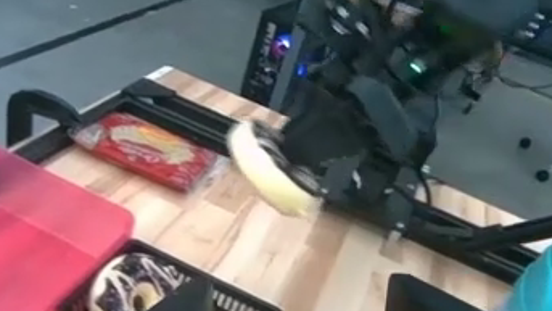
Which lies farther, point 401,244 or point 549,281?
point 401,244

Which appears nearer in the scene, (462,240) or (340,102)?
(340,102)

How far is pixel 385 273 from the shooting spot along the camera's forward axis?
2.019 feet

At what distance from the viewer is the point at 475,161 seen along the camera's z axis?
3.015 meters

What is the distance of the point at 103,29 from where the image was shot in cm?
323.2

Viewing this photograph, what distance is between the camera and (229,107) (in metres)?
0.860

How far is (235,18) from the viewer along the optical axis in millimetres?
4090

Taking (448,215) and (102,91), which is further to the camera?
(102,91)

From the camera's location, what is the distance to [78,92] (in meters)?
2.530

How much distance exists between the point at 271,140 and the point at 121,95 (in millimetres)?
410

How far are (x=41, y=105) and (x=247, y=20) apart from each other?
3.613m

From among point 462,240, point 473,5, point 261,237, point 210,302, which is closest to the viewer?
point 210,302

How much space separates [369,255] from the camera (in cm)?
63.7

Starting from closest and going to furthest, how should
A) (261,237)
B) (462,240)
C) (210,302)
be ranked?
(210,302), (261,237), (462,240)

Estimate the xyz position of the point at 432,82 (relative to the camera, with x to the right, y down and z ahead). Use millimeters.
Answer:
(117, -53, 402)

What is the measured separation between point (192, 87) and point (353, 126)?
53.5 centimetres

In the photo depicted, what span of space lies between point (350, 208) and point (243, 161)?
1.075 feet

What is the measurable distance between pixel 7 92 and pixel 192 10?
1.904 metres

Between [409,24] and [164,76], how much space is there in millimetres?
561

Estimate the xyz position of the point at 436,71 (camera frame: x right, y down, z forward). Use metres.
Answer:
(0.120, -0.061, 0.399)

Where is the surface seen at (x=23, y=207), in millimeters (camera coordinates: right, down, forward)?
(-258, 53, 520)

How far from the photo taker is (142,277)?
42.0 centimetres

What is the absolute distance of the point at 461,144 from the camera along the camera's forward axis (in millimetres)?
3155
